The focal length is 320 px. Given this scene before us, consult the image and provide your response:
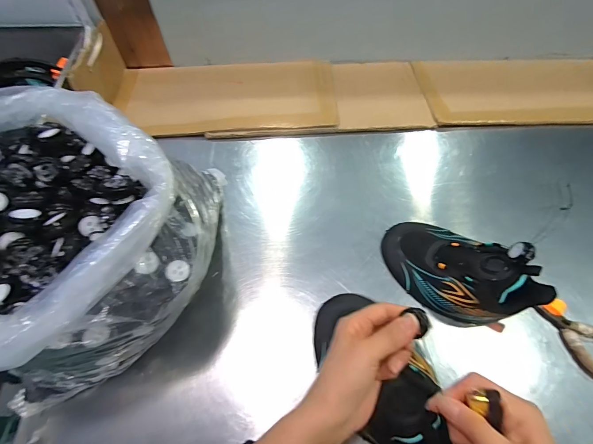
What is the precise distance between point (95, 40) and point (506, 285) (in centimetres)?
78.0

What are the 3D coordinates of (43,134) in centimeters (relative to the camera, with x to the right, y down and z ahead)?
(-26.9, -9.3, 33.9)

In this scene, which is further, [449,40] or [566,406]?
[449,40]

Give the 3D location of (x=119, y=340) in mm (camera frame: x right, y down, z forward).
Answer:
(-158, 106, 284)

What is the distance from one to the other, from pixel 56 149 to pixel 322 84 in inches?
19.65

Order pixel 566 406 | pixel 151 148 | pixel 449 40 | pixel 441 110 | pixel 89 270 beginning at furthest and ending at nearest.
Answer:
pixel 449 40 > pixel 441 110 > pixel 566 406 > pixel 151 148 > pixel 89 270

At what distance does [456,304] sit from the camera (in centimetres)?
40.0

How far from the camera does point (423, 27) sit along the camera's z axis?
0.950 meters

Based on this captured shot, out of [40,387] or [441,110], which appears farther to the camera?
[441,110]

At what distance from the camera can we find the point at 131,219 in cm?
25.6

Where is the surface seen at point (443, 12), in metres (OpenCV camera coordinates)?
(0.418, -0.597, 0.909)

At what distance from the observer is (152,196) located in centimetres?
26.1

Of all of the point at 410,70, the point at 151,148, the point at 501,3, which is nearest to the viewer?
the point at 151,148

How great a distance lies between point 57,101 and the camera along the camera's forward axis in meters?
0.325

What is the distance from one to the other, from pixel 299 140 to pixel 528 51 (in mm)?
754

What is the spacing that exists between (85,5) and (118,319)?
2.160 ft

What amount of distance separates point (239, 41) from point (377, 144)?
41.5cm

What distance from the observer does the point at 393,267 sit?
454 mm

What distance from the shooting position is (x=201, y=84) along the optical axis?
0.659 metres

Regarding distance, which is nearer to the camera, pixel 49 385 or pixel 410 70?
pixel 49 385

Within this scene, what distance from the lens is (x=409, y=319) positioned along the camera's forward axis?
28.5cm

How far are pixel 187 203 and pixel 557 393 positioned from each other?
54.7 centimetres

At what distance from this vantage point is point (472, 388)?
0.846ft
